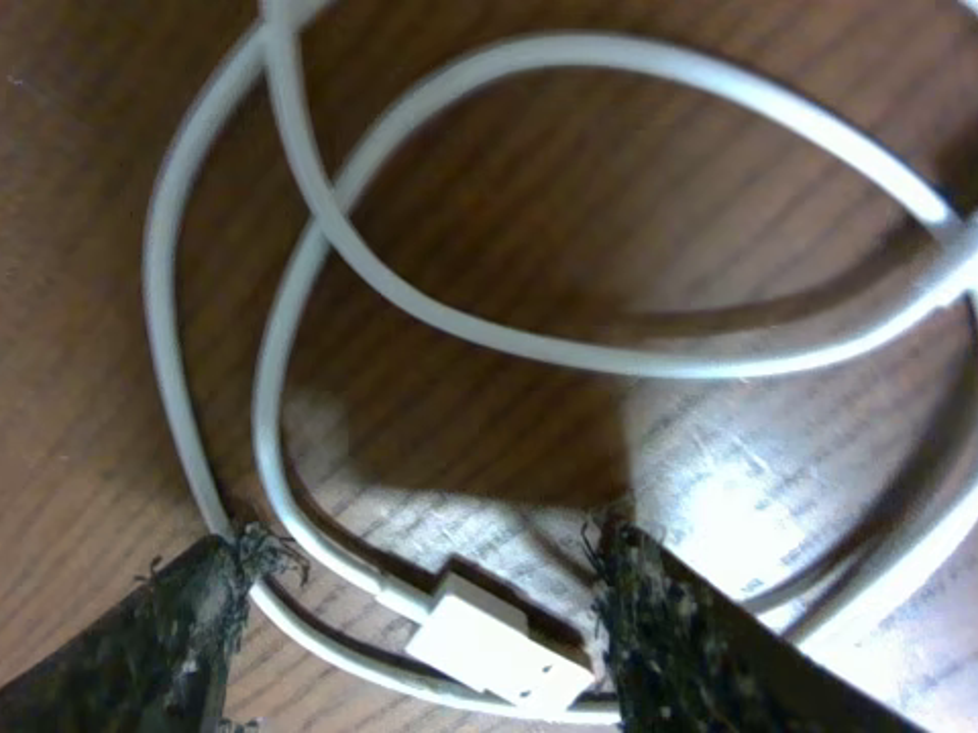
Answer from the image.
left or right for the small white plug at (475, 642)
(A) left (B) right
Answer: B
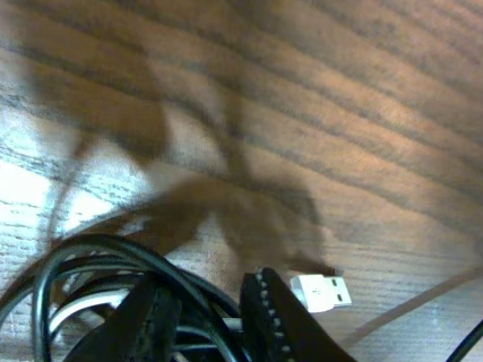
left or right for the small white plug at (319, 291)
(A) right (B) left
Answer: A
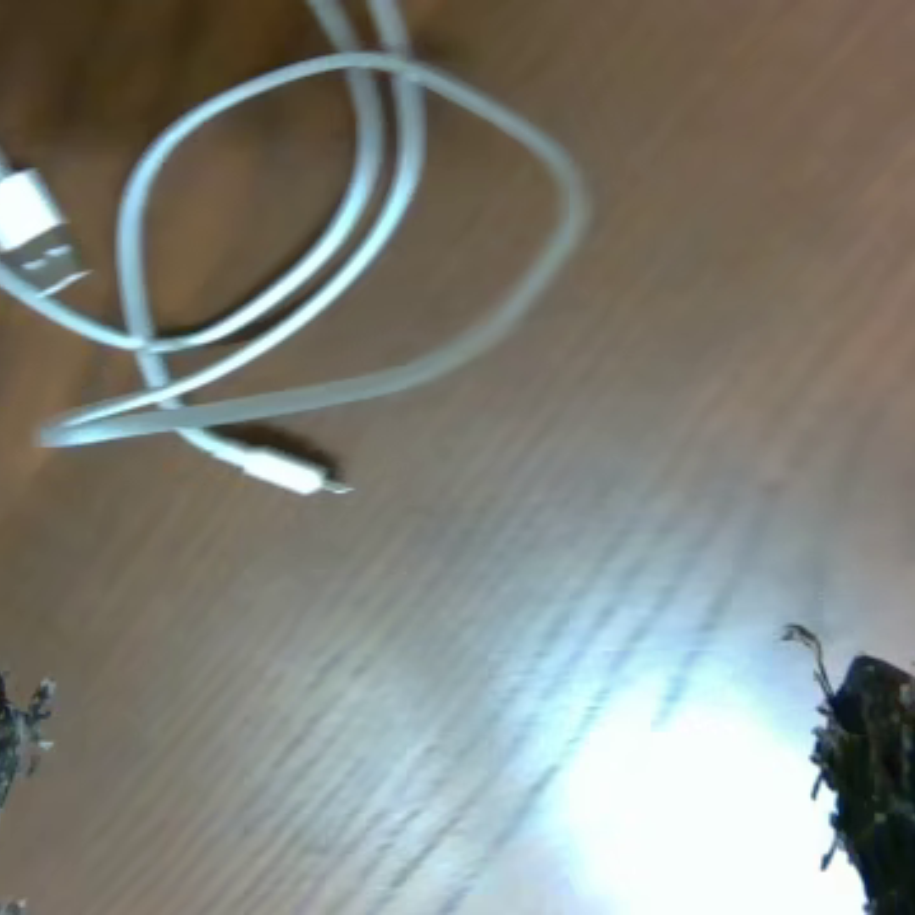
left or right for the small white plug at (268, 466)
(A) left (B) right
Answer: A
